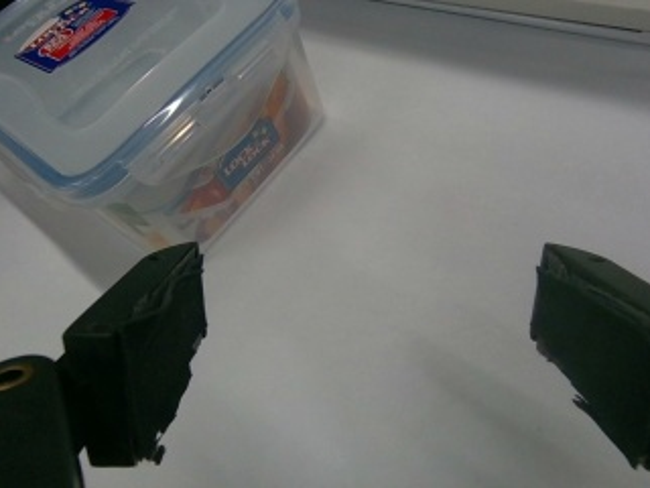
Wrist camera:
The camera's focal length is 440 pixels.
pixel (5, 255)-pixel (604, 251) closer to camera	pixel (604, 251)
pixel (139, 25)-pixel (90, 204) closer to camera	pixel (90, 204)
depth reading for pixel (230, 35) (centimetres)	16
